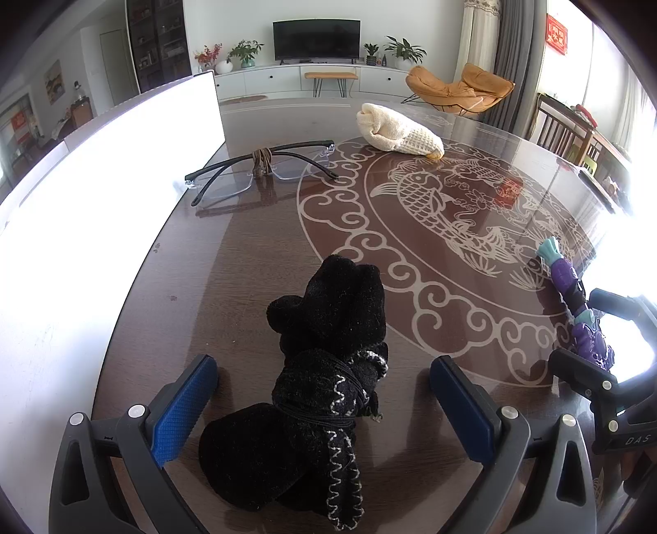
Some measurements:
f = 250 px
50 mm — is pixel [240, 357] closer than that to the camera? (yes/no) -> no
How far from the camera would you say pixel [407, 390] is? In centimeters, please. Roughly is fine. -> ~11 cm
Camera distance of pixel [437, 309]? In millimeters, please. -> ~132 mm
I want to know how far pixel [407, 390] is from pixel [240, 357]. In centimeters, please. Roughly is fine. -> ~8 cm
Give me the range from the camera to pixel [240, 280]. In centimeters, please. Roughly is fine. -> ~14 cm
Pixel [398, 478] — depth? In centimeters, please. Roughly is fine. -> ~8 cm
